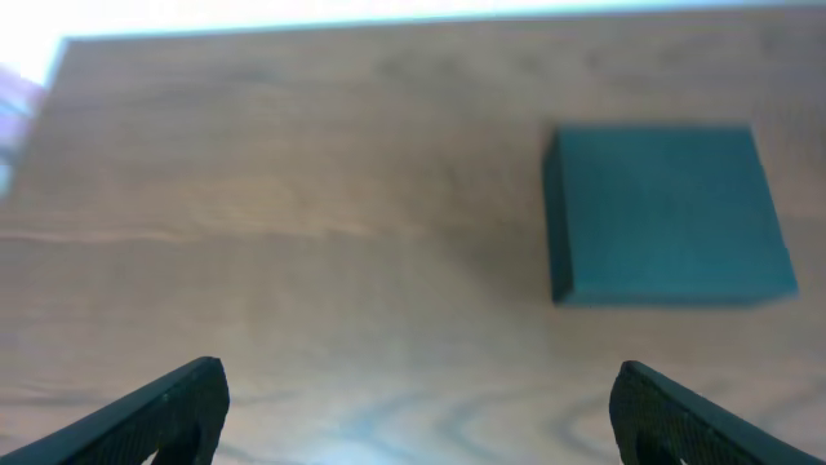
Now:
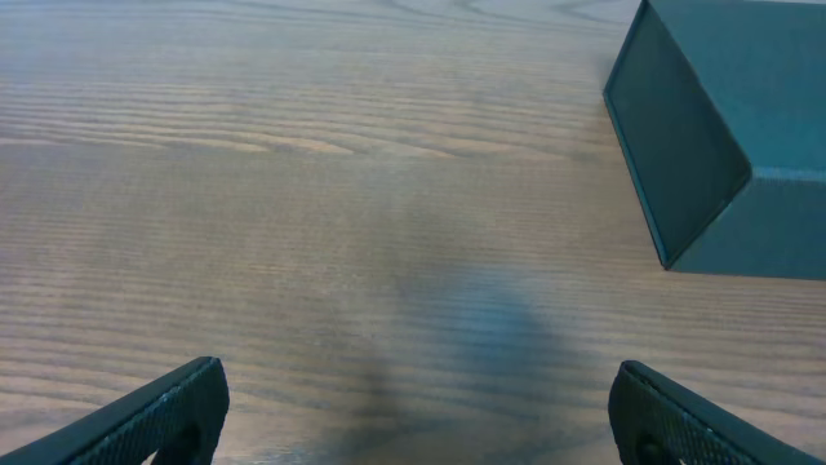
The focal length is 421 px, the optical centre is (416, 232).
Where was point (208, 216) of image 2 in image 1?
[303, 286]
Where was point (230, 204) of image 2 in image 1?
[314, 277]
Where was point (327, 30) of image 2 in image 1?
[348, 113]
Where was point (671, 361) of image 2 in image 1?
[545, 360]
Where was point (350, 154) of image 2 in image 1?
[376, 234]
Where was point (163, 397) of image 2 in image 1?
on the gripper
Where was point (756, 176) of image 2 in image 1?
[578, 290]
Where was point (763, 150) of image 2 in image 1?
[585, 274]
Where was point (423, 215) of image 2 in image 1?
[422, 278]
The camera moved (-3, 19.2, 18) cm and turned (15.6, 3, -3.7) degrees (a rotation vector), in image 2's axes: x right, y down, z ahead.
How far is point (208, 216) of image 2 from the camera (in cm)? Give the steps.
Match in image 1: (303, 286)
Lens distortion: small
With the camera's turn undone = (303, 286) rotated by (-15.6, -3, 3.7) degrees = (262, 403)
Parallax in y = 403 - 216 = 187 px
Pixels from centre = 403 - 232 = 171 px
Depth = (focal length * move down - pixels from centre * move ahead) / parallax = (421 * 19.2 - 171 * 18) / 187 = (8083.2 - 3078) / 187 = 5005.2 / 187 = 26.8 cm
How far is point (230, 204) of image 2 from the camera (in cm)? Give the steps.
Match in image 1: (314, 277)
Lens distortion: small
With the camera's turn undone = (314, 277) rotated by (-15.6, -3, 3.7) degrees = (275, 393)
Parallax in y = 393 - 204 = 189 px
Pixels from centre = 393 - 232 = 161 px
Depth = (focal length * move down - pixels from centre * move ahead) / parallax = (421 * 19.2 - 161 * 18) / 189 = (8083.2 - 2898) / 189 = 5185.2 / 189 = 27.4 cm
